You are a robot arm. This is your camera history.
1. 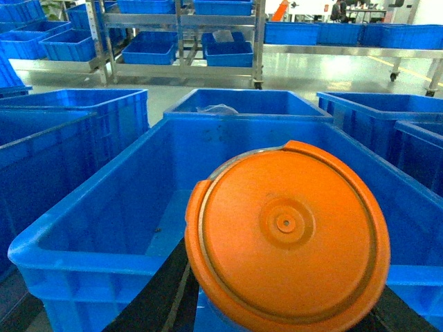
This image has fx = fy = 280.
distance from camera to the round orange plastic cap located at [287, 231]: 0.064 m.
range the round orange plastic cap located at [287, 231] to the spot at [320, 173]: 0.016 m.
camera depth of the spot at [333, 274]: 0.062 m.
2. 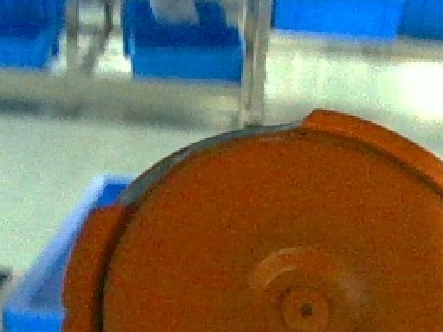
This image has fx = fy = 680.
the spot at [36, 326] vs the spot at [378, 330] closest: The spot at [378, 330].
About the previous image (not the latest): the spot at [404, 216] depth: 0.277 m.
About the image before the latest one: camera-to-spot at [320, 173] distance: 0.067 m.
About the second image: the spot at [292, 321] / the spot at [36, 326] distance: 0.426 m.
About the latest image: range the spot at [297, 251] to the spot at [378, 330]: 0.011 m.
